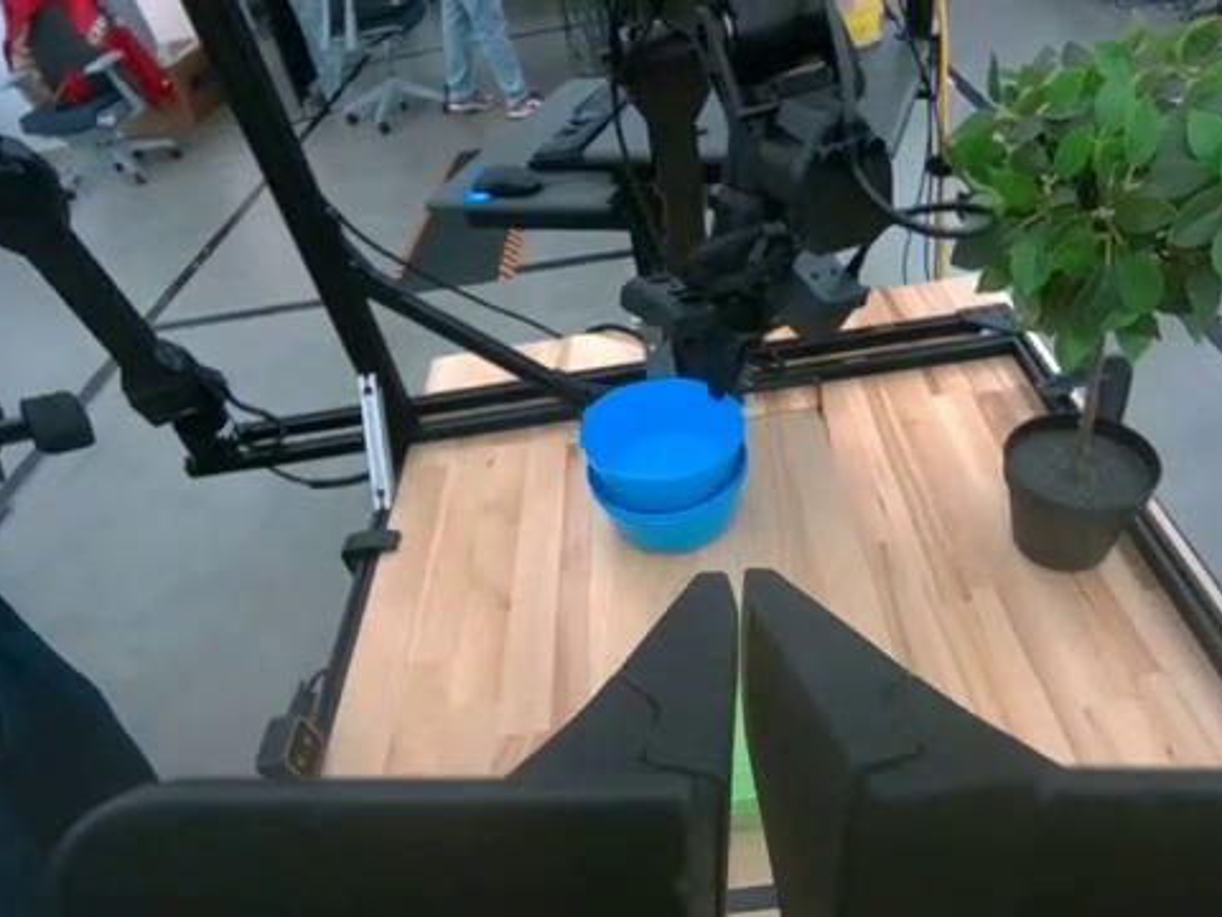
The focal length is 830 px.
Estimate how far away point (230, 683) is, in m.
1.821
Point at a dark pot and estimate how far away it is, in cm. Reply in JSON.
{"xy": [1078, 508], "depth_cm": 65.2}
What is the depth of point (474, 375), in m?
1.071
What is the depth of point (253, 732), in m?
1.713
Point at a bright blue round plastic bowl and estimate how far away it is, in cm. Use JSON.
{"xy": [663, 436], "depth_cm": 63.5}
